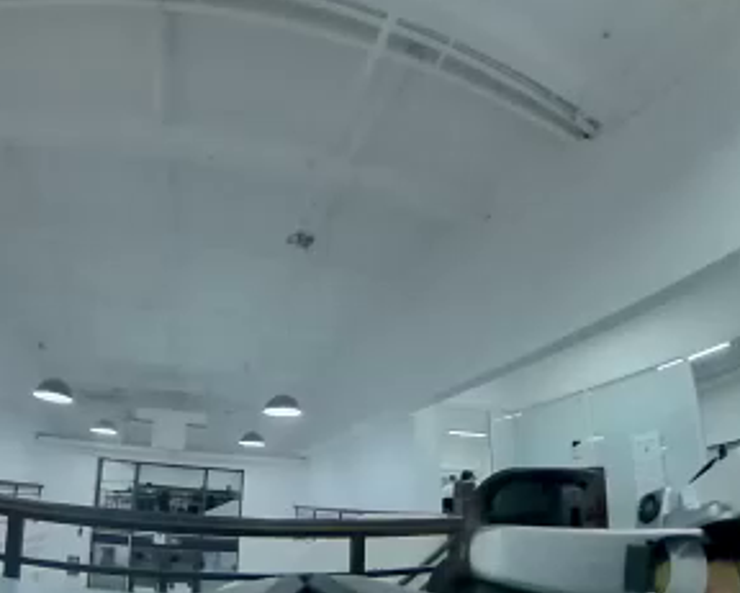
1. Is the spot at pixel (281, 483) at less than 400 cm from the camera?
no
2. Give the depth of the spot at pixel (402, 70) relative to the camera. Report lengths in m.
approx. 2.554 m
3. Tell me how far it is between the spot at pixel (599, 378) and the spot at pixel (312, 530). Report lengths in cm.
approx. 428.0 cm
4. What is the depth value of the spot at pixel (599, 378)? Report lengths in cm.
approx. 442.6 cm
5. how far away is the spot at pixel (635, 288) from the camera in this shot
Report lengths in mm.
approx. 2469 mm
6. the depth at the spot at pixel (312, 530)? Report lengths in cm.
approx. 132.9 cm
